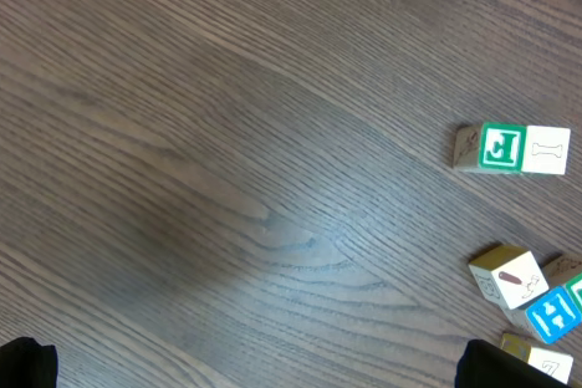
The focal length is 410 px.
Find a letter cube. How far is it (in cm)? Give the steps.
Pixel: (506, 270)
Opposite edges: (495, 248), (522, 304)
Span in pixels = √((522 − 495)² + (304 − 248)²) = 62 px
Real span ≈ 4.2 cm
Distance = focal length × real span / span in pixels = 410 × 4.2 / 62 = 27.8 cm
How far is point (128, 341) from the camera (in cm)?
30.0
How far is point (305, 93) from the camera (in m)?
0.292
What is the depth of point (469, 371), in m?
0.086
